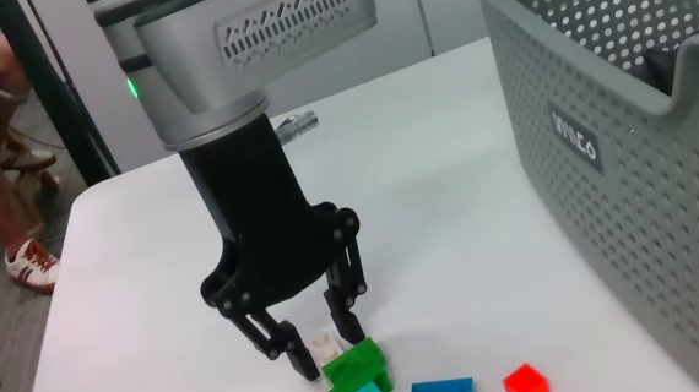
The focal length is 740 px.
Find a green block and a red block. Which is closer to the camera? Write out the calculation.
Green block: pixel (361, 366), depth ≈ 39.9 cm
Red block: pixel (527, 387), depth ≈ 36.2 cm
Compare the depths: 36.2 < 39.9
Answer: red block
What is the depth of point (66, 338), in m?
0.514
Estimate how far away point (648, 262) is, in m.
0.337
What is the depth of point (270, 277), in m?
0.368
